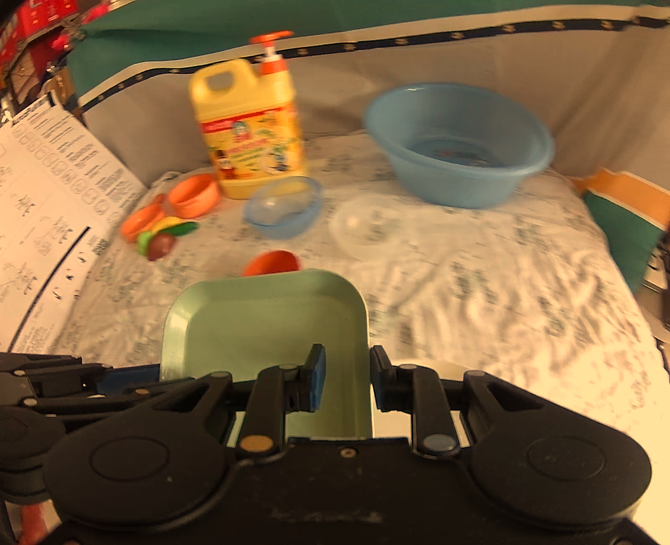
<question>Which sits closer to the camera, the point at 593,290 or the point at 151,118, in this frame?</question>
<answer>point at 593,290</answer>
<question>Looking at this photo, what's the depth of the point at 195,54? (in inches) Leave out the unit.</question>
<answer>18.3</answer>
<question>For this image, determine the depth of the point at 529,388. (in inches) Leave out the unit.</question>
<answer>9.2</answer>
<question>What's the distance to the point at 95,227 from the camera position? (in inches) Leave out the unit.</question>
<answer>20.0</answer>
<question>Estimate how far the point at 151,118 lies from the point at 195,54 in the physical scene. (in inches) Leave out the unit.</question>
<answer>7.0</answer>
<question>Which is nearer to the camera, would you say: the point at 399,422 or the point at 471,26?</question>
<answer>point at 399,422</answer>
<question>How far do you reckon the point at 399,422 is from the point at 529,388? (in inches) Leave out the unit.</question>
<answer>5.1</answer>
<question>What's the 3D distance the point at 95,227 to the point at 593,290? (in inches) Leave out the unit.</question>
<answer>34.8</answer>
